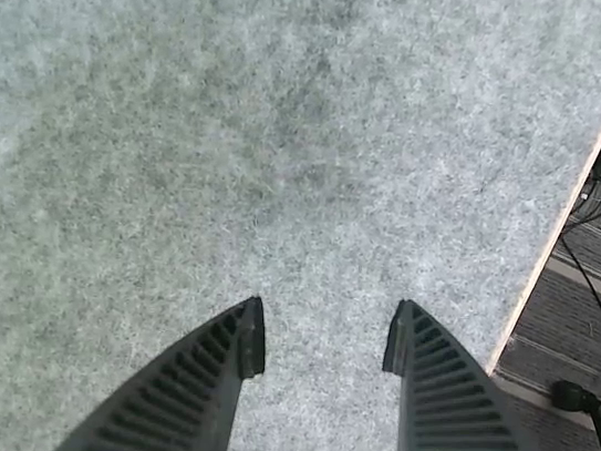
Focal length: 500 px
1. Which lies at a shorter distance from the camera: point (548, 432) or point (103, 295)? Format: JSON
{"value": "point (103, 295)"}
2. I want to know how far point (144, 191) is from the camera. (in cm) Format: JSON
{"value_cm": 16.1}
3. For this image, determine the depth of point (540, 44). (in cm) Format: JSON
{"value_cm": 17.0}
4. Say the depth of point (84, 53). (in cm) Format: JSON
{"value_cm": 15.8}
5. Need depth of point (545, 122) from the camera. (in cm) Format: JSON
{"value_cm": 17.2}
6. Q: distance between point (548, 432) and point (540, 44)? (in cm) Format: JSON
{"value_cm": 101.8}
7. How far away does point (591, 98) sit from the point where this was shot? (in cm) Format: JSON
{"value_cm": 17.3}
